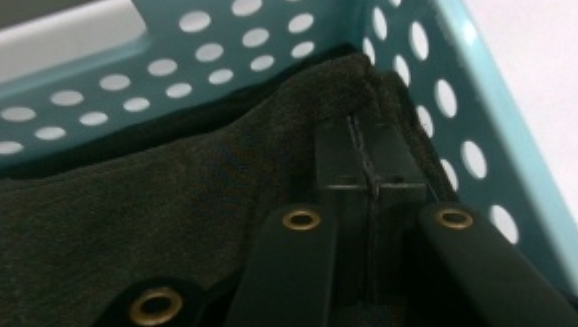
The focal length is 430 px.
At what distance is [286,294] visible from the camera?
2.36 inches

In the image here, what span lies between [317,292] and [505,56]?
15.4 cm

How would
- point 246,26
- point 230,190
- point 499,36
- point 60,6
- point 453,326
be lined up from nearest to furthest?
point 453,326 < point 60,6 < point 246,26 < point 230,190 < point 499,36

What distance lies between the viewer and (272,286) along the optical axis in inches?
2.44

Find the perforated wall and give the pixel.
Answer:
(455, 128)

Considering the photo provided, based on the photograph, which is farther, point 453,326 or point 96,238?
point 96,238

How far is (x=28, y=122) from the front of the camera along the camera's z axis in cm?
13.8

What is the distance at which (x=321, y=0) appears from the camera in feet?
0.42

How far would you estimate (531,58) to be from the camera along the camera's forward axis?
17.2cm

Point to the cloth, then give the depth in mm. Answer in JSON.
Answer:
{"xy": [98, 228], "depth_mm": 153}

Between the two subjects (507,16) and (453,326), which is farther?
(507,16)

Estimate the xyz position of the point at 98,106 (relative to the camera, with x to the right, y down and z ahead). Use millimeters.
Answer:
(-60, -18, 143)

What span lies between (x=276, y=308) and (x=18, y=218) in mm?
126

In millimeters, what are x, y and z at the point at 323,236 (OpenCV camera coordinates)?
(6, 12, 73)

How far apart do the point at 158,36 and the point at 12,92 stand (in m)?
0.04

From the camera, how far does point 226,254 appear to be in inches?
5.80

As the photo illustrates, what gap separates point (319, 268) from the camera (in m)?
0.07

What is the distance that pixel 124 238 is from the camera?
0.15 m

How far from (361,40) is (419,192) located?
0.08m
